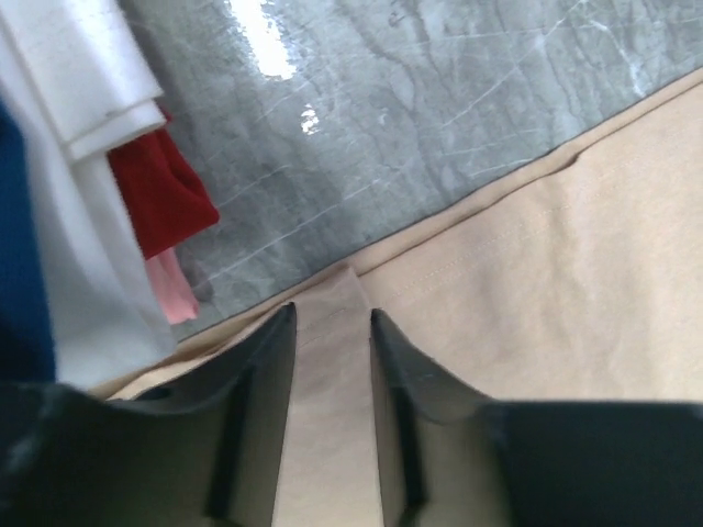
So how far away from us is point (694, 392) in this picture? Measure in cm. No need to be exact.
about 24 centimetres
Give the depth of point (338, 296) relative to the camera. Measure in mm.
about 180 millimetres
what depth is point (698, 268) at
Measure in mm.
about 211 millimetres
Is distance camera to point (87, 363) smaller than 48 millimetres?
no
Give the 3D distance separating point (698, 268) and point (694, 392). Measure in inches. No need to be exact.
about 3 inches
